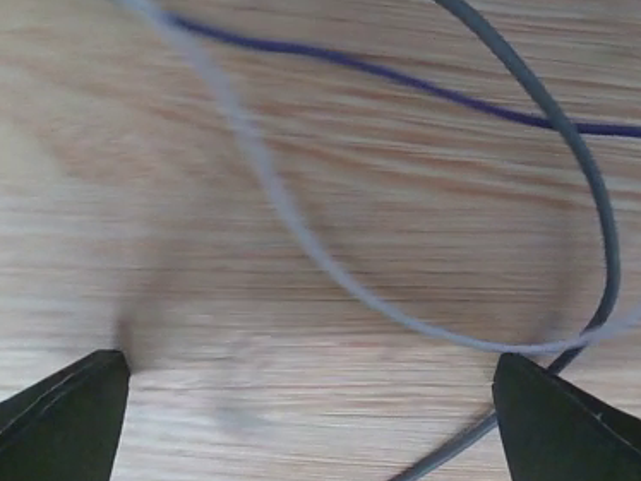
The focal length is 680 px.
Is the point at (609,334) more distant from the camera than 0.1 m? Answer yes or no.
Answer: Yes
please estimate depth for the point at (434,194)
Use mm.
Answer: About 139 mm from the camera.
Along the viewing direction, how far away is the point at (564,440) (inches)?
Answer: I'd say 4.3 in.
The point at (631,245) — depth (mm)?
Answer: Around 142 mm.
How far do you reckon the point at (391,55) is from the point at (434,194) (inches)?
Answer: About 1.1 in, straight-line.
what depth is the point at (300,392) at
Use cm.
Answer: It's about 15.5 cm away.
